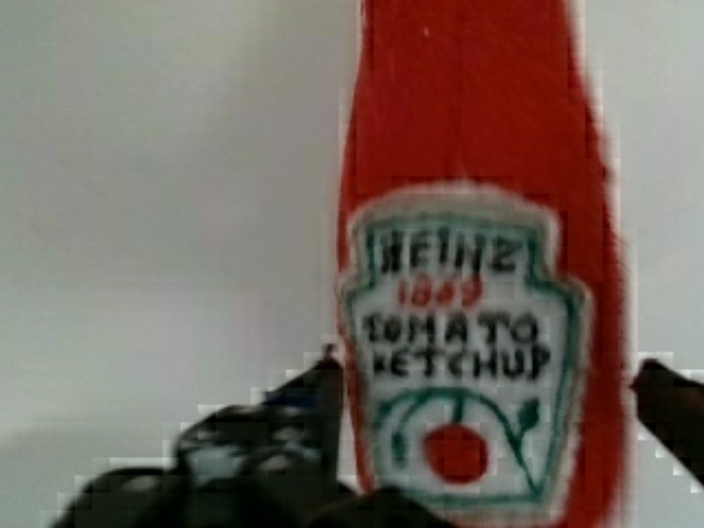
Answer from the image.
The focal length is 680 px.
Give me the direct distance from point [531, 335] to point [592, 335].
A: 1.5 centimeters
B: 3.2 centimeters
A: 1.5 centimeters
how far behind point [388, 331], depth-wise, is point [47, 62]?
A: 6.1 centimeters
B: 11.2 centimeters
A: 6.1 centimeters
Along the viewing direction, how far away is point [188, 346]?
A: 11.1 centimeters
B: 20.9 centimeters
B: 20.9 centimeters
